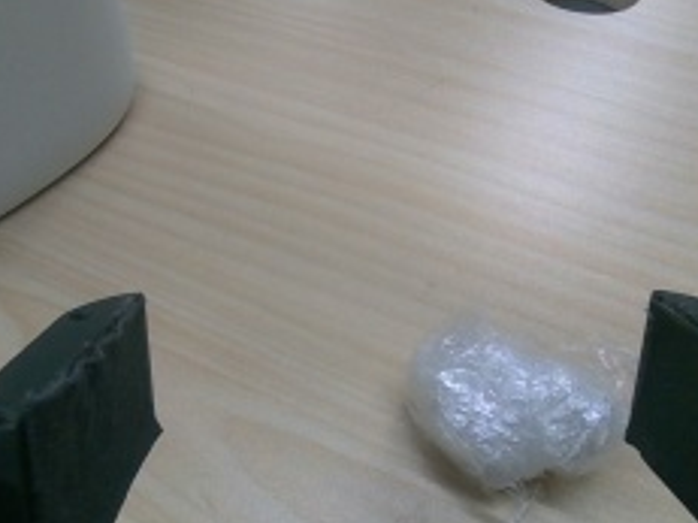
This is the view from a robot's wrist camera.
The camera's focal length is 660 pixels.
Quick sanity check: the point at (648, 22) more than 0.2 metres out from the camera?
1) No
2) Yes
2)
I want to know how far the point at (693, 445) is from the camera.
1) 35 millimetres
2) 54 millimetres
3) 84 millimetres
3)
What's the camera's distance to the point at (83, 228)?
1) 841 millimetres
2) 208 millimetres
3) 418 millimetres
2)
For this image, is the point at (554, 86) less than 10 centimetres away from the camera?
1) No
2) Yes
1)
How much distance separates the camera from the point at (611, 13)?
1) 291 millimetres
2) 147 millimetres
1)
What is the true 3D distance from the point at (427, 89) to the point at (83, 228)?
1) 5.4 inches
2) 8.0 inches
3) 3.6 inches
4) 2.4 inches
1)
